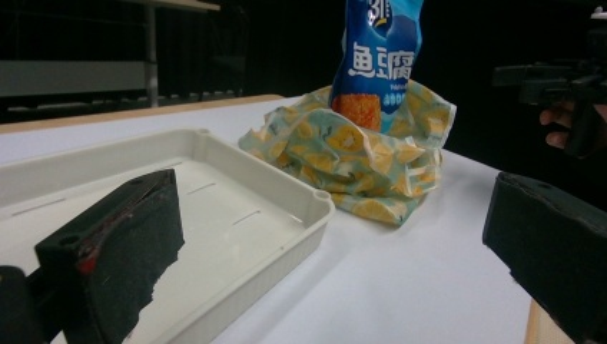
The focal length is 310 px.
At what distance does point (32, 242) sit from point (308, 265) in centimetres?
20.0

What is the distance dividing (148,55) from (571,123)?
71.64 inches

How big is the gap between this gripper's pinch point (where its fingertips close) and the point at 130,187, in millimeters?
64

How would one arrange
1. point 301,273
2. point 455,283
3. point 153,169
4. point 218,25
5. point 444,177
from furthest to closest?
point 218,25
point 444,177
point 153,169
point 455,283
point 301,273

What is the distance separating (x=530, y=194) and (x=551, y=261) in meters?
0.016

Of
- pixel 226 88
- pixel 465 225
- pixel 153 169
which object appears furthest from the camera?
pixel 226 88

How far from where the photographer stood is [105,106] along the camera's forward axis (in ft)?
6.406

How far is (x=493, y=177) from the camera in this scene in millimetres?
499

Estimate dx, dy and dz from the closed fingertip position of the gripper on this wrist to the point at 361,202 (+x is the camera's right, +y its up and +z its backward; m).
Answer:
(0.050, -0.024, -0.209)

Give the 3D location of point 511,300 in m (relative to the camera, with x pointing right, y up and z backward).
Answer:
(0.176, -0.108, -0.260)

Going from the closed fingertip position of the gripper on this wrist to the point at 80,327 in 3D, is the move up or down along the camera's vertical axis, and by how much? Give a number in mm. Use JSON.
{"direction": "down", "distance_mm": 22}

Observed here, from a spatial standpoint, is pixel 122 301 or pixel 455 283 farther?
pixel 455 283

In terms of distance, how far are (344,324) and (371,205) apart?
0.440ft

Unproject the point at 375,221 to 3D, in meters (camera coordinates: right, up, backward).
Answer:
(0.076, -0.052, -0.329)

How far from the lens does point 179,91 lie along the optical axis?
2423mm

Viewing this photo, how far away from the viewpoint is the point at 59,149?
336 mm

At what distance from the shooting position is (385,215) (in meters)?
0.312

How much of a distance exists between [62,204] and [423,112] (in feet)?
1.444

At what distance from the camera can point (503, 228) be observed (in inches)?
3.24

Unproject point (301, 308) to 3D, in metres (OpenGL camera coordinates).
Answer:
(-0.002, -0.095, -0.216)

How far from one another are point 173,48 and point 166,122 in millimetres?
2107

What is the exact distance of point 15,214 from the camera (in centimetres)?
23.7

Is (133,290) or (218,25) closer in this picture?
(133,290)

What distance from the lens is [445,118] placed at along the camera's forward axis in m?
0.428

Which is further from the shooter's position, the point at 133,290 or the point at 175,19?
the point at 175,19

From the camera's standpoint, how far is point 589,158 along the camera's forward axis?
391 millimetres

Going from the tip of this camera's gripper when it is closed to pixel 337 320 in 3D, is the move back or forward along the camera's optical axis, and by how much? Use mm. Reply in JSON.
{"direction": "forward", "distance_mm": 99}
